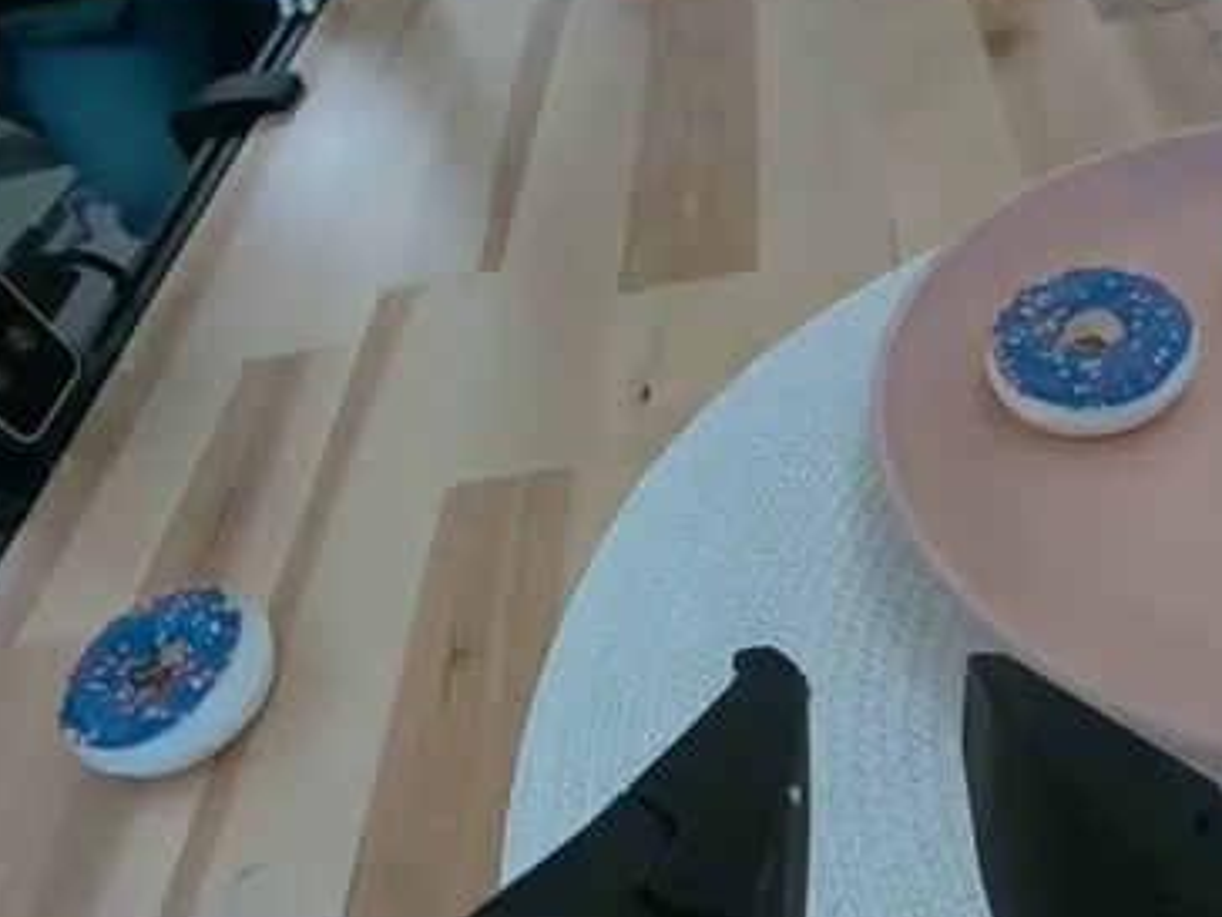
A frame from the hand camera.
Should a centred tool travel away from or towards the left side of the frame to grab the blue iced donut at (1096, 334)?
=> Away from.
Scanning this image left to right, as in English, would you reach the blue iced donut after or before the centre?
=> After.
